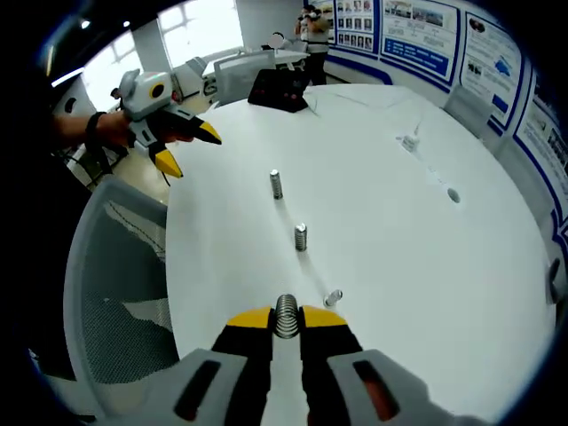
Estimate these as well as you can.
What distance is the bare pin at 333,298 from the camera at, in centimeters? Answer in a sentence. From the lens, the bare pin at 333,298 is about 17.8cm away.
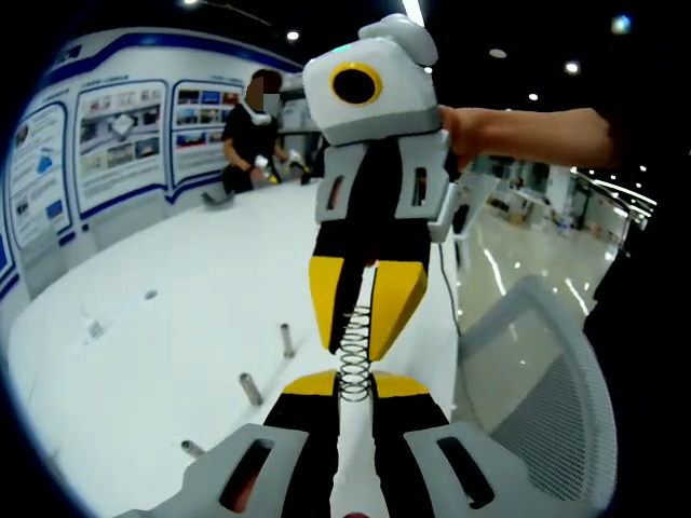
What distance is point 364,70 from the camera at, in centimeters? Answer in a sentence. From the lens, point 364,70 is about 8.1cm away.
